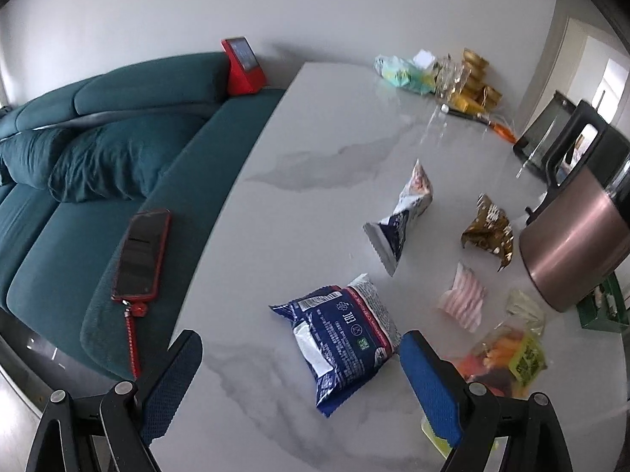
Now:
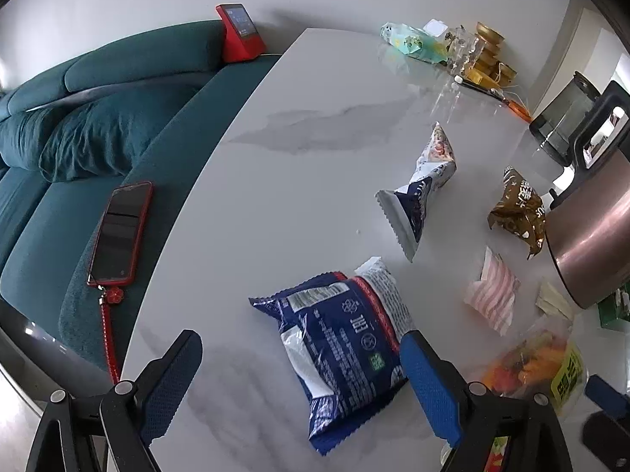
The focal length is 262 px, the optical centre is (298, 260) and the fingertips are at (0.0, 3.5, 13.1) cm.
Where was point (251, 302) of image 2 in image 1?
[271, 308]
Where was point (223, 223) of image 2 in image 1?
[244, 250]
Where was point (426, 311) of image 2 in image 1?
[404, 313]
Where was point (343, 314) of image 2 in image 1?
[337, 311]
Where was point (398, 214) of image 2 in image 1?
[380, 241]
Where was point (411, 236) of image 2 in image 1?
[391, 257]
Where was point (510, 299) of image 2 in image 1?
[478, 304]
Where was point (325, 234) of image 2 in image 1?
[324, 257]
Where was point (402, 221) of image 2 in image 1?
[384, 245]
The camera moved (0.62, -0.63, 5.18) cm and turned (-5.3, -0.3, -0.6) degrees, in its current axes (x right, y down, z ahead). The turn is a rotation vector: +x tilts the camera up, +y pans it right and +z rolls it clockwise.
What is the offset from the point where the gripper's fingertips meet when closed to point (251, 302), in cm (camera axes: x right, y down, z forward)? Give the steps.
Same point in image 1: (271, 308)
Lens distortion: small
With the camera's turn undone = (271, 308) rotated by (5.3, 0.3, 0.6) degrees = (272, 283)
Shift in x = 272 − 251 = 21 px
Pixels from centre = 272 − 298 = -26 px
Depth = (focal length × move right − pixels from centre × move ahead) ÷ shift = (262 × 0.62 − (-26) × 5.18) ÷ 21 = (162.44 − (-134.68)) ÷ 21 = 297.12 ÷ 21 = 14.1 cm
Right of the camera = (x − centre x) × depth ÷ focal length = (251 − 298) × 14.1 ÷ 262 = -2.5 cm
Down from the camera = (y − centre y) × depth ÷ focal length = (302 − 260) × 14.1 ÷ 262 = 2.3 cm
From the fingertips = (right, down, depth) − fingertips = (-2.5, 2.3, 14.1) − (0.0, 3.5, 13.1) = (-2.5, -1.2, 1.0) cm
If I closed now, would that point be between the fingertips? maybe
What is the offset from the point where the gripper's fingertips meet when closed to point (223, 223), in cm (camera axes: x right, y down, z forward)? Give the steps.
Same point in image 1: (244, 250)
Lens distortion: too large to triangulate
Depth by eye ≈ 17.3 cm
Right of the camera ≈ -5.1 cm
Down from the camera ≈ -2.6 cm
From the fingertips = (right, down, depth) − fingertips = (-5.1, -2.6, 17.3) − (0.0, 3.5, 13.1) = (-5.1, -6.1, 4.2) cm
If I closed now, would that point be between the fingertips? no
